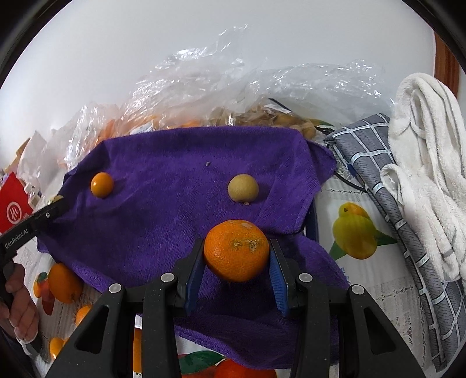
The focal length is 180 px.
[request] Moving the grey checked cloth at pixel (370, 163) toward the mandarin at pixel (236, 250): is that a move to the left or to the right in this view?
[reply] left
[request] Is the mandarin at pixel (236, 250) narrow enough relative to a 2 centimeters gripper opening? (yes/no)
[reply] no
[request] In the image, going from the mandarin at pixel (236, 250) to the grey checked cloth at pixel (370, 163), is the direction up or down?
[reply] up
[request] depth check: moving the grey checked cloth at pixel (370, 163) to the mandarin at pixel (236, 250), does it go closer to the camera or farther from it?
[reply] closer
